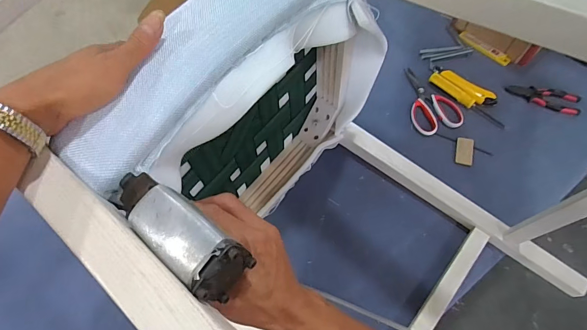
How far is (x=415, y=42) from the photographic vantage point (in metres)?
0.919

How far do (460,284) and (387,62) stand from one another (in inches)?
21.13

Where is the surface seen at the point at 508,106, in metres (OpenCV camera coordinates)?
(0.482, -0.132, 0.807)

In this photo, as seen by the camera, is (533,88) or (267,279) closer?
(267,279)

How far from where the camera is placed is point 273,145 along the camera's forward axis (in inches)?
27.64

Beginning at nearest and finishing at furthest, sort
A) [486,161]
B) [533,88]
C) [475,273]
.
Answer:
[475,273], [486,161], [533,88]

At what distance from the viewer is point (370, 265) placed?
702 millimetres

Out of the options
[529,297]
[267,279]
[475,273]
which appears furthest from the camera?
[529,297]

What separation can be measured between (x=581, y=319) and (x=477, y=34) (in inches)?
47.02

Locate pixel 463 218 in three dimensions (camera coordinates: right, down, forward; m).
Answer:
(0.330, 0.103, 0.698)

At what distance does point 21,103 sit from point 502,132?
2.776ft

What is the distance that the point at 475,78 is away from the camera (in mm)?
884

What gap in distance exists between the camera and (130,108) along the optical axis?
310mm

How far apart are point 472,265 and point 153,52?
0.642 m

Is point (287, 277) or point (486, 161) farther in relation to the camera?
point (486, 161)

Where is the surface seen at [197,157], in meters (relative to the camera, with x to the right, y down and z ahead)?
(-0.136, -0.010, 0.508)

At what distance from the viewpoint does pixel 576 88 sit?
2.588 ft

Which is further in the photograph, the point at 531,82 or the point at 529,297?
the point at 529,297

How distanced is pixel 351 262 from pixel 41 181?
555mm

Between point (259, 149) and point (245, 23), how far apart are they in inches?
13.01

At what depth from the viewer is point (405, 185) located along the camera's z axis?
2.423ft

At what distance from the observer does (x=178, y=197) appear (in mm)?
276

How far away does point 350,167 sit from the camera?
2.523 feet
